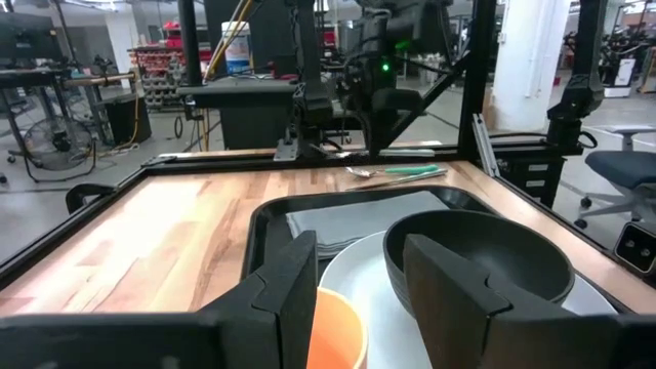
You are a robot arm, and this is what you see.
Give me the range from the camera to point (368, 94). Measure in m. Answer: 0.492
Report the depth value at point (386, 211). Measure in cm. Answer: 52.4
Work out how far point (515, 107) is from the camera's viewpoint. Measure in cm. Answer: 375.4
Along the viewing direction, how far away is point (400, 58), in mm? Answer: 481
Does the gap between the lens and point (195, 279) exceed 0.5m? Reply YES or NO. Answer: NO
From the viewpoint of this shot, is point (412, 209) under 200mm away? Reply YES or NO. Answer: NO
